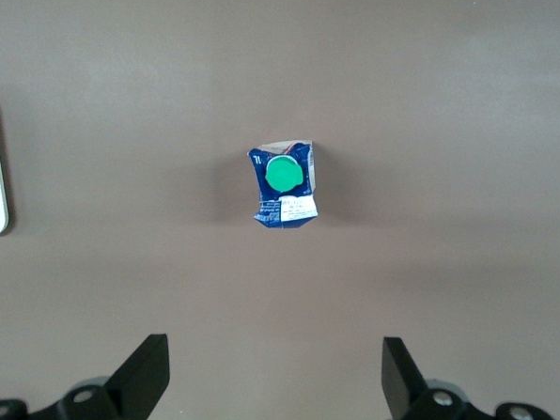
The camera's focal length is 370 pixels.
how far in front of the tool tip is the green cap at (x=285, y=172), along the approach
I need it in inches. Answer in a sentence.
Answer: Ignoring sideways offset, the green cap at (x=285, y=172) is ahead of the fingertips along the gripper's axis by 7.2 inches.
